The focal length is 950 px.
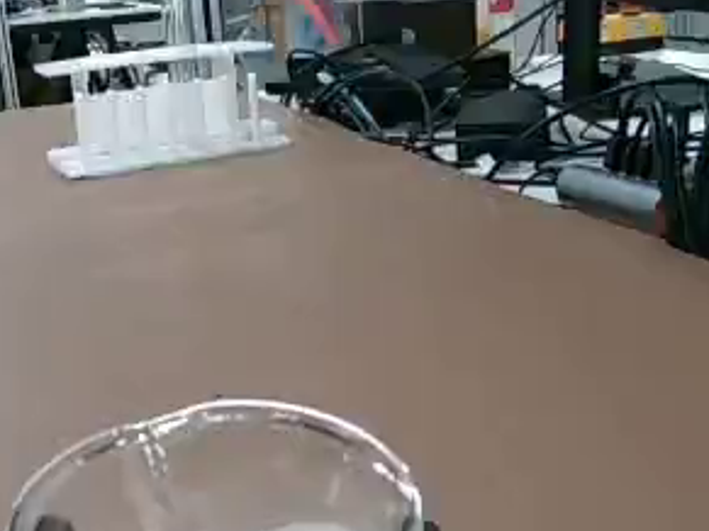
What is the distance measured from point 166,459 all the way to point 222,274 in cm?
41.2

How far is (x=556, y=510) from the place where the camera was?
0.324 m

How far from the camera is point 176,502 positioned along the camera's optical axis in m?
0.158

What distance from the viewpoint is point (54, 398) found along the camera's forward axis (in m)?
0.417

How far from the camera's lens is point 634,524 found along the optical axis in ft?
1.034

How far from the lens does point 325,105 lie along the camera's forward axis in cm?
103.9

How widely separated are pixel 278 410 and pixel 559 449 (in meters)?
0.217

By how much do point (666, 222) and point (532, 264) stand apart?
9.7 cm

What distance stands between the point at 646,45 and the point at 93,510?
1.483 metres

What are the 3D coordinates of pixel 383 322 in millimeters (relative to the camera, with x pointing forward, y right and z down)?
(484, 14, 29)

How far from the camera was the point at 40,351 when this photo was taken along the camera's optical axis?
0.468 meters

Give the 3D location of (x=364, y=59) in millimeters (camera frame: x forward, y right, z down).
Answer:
(1081, 10, -237)

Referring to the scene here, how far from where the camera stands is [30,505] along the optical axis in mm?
138

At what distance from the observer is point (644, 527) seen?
0.313 metres

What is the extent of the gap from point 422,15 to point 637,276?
71.0cm

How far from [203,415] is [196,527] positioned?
0.019 m

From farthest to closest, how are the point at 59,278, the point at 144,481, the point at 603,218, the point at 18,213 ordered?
1. the point at 18,213
2. the point at 603,218
3. the point at 59,278
4. the point at 144,481

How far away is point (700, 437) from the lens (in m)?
0.365

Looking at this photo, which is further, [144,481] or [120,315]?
[120,315]

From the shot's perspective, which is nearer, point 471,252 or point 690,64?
point 471,252

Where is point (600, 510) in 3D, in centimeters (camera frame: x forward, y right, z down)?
(32.3, 8.1, 8.1)

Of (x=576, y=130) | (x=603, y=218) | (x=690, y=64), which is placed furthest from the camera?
(x=690, y=64)

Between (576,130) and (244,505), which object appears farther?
(576,130)
